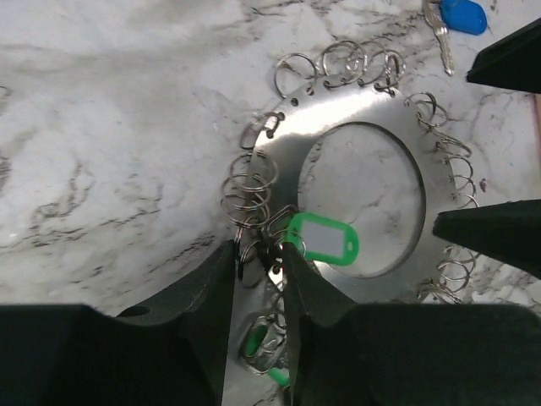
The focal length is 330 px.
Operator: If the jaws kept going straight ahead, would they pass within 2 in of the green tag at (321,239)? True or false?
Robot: true
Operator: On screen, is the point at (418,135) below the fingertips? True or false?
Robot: false
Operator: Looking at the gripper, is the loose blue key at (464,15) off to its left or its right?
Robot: right
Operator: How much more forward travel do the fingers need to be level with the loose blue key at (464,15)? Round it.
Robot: ~17 cm
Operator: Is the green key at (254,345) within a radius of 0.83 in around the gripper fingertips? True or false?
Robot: false
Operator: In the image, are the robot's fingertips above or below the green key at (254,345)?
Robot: above
